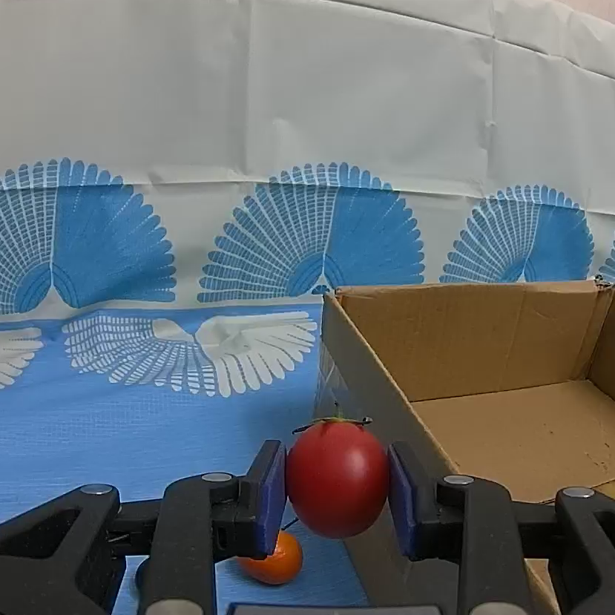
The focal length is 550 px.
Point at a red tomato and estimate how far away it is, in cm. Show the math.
Pixel: (337, 469)
Edge pixels: (337, 420), (337, 538)
Span in the image = 538 − 420 = 118 px
Real span ≈ 3.2 cm
Depth = focal length × real span / span in the image = 550 × 3.2 / 118 = 14.9 cm
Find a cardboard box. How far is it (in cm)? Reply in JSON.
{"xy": [538, 389], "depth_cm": 48.8}
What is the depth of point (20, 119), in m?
0.459
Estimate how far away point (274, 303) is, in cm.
62.3
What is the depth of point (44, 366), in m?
0.485
